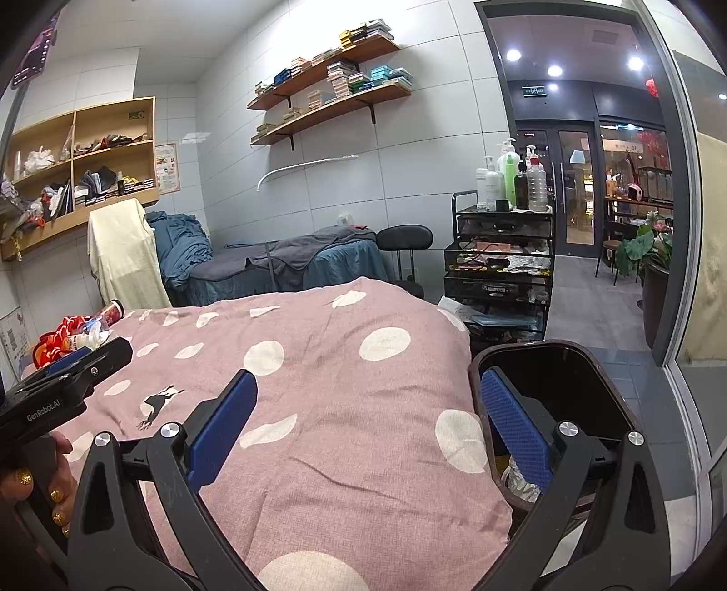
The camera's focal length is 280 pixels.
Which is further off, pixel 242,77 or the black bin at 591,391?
pixel 242,77
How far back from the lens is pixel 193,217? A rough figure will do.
93 in
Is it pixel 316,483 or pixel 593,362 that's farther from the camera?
pixel 593,362
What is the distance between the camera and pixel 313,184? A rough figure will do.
69 in
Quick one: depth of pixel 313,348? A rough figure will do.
16 in
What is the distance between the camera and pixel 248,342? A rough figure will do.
18 in
